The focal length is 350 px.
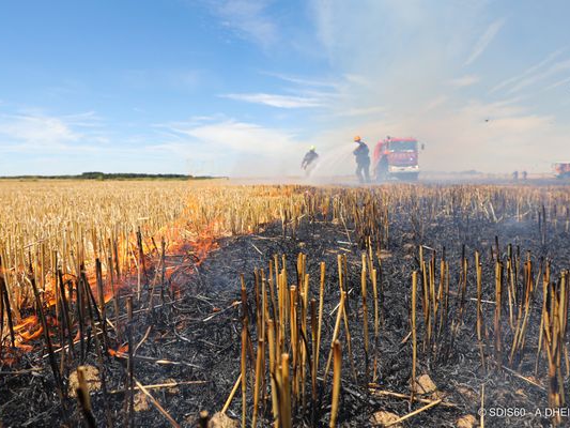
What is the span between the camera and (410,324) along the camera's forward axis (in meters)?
3.38

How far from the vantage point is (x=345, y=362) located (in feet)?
9.24

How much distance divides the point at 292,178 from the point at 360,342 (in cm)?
3352

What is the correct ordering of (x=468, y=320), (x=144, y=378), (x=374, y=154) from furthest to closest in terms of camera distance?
(x=374, y=154) → (x=468, y=320) → (x=144, y=378)

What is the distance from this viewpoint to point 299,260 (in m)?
2.57

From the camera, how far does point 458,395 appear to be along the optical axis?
2512 mm

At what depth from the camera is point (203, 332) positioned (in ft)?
10.4

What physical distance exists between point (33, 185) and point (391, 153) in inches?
1081

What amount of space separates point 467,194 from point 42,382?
10589 mm

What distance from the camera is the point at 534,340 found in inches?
122

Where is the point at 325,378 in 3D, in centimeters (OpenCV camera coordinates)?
(26, 106, 227)

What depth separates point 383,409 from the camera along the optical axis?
2.39 meters

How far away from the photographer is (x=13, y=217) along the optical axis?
6.85 metres

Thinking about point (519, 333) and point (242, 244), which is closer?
point (519, 333)

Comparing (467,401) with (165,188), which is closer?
(467,401)

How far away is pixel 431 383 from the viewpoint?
104 inches

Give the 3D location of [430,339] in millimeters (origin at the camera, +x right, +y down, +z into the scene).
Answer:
(1200, 1039, 2929)

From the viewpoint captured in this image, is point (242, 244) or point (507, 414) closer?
point (507, 414)

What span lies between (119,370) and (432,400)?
2.28m

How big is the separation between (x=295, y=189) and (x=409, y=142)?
47.8 feet

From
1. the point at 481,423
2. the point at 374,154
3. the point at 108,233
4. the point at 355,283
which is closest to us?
the point at 481,423

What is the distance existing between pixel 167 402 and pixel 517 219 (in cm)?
838

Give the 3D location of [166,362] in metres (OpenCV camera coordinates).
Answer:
(-0.91, 1.14, 2.68)
